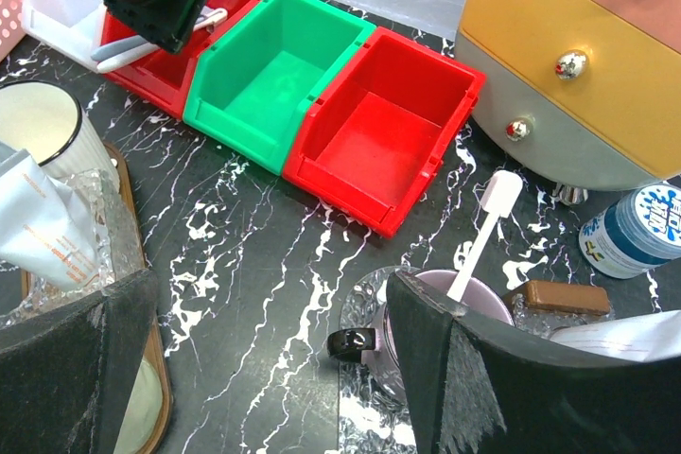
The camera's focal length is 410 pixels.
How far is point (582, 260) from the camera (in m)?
0.393
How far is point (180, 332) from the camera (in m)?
0.351
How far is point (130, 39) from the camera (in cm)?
42.0
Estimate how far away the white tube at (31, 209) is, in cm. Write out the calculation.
Real span ≈ 4.9 cm
Endpoints: (7, 260), (47, 177)
Apparent span = √((47 - 7)² + (260 - 177)²) = 92 px
Depth = focal length · real span / apparent span = 410 · 4.9 / 92 = 21.8 cm
